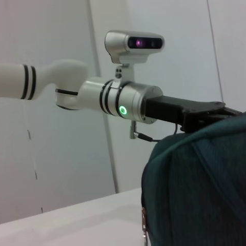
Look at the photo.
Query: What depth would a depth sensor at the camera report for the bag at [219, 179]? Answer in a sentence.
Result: The estimated depth of the bag at [219, 179] from the camera is 293 millimetres.
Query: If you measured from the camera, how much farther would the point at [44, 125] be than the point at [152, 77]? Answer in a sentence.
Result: The camera's distance to the point at [44, 125] is greater than its distance to the point at [152, 77] by 407 millimetres.
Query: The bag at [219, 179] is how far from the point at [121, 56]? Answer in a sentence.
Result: A straight line from the point at [121, 56] to the bag at [219, 179] would be 252 millimetres long.
